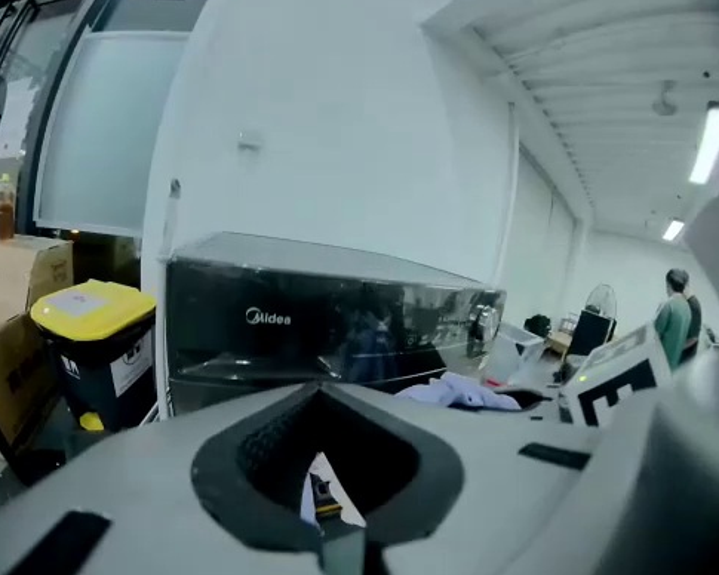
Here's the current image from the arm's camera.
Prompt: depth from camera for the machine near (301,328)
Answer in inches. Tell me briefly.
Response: Maybe 9.1 inches.

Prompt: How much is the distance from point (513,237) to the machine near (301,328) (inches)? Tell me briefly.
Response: Roughly 100.9 inches.

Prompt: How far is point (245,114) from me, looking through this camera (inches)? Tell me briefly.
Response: Somewhere near 26.9 inches.

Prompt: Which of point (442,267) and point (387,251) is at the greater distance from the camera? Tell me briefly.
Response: Point (442,267), I'd say.

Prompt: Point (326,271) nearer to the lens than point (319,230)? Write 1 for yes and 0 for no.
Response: 1

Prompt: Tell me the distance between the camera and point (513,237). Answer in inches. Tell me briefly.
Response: That's 83.5 inches.

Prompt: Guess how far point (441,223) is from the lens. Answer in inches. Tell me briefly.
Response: Approximately 53.7 inches.

